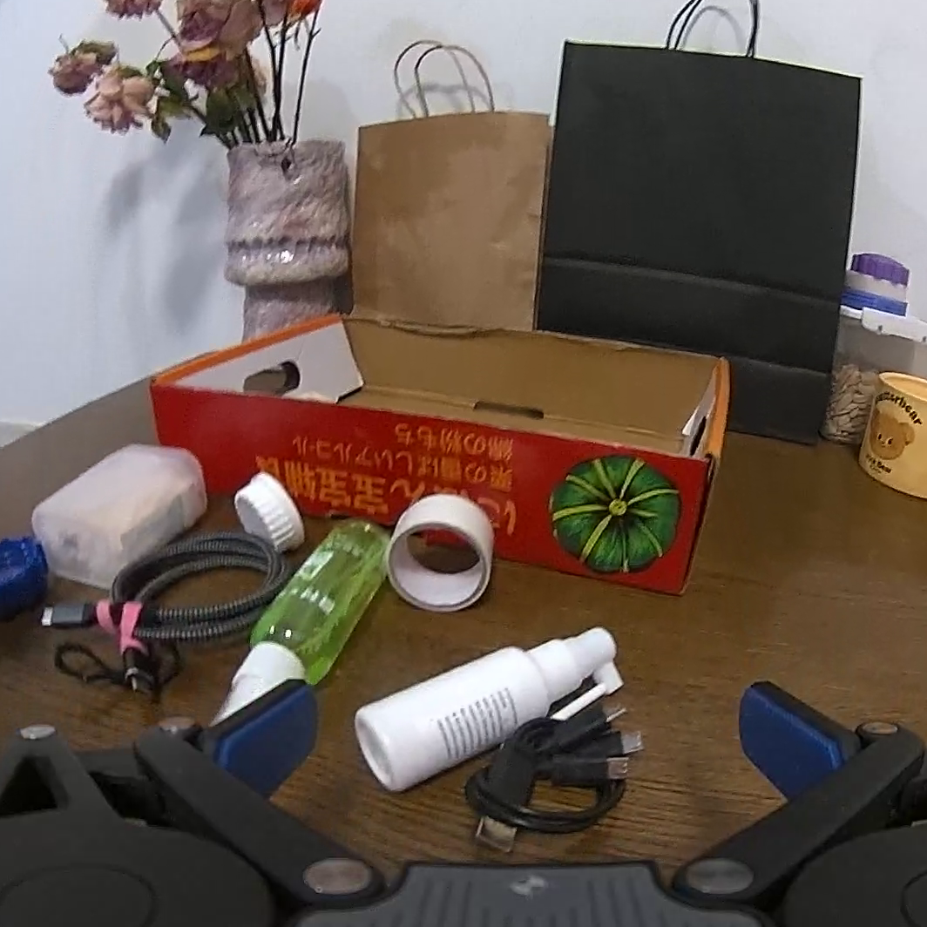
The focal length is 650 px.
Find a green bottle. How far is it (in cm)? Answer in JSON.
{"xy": [328, 594], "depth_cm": 23.5}
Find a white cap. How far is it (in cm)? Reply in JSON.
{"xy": [266, 507], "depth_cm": 28.6}
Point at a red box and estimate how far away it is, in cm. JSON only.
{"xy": [590, 449], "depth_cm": 27.5}
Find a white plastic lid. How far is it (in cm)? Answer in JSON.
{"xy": [880, 322], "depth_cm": 45.9}
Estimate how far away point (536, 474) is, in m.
0.288
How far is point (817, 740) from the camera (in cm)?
9.8
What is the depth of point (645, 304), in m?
0.507
